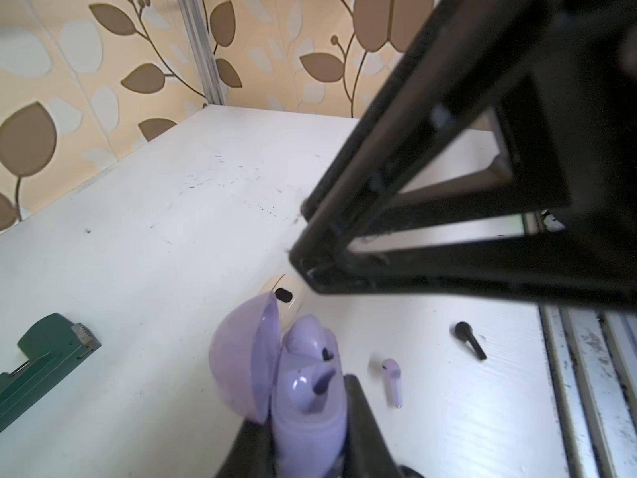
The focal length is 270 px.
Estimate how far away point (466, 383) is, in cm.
21.6
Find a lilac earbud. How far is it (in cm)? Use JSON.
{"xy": [391, 371], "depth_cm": 22.3}
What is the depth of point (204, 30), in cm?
66.0
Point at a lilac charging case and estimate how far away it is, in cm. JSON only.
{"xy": [317, 422], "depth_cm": 6.3}
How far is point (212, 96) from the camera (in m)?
0.741
